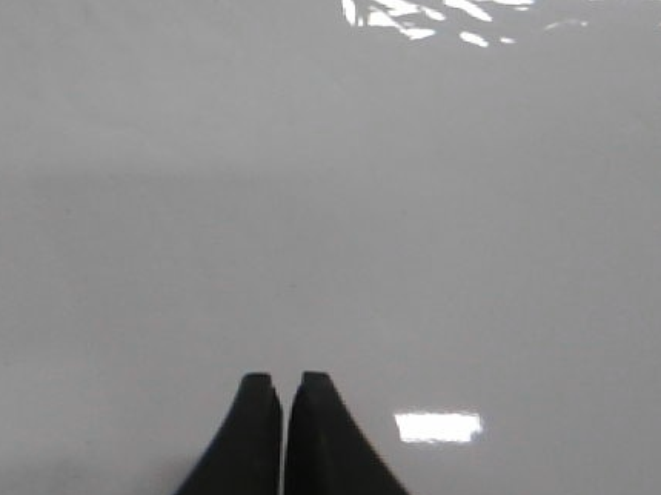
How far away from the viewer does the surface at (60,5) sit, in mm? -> 165 millimetres
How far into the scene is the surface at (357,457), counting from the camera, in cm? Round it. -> 9 centimetres
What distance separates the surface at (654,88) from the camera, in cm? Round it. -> 16 centimetres
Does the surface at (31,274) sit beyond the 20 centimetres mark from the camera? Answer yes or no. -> no
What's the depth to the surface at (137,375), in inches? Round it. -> 6 inches
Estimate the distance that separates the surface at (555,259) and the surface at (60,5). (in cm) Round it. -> 12 centimetres
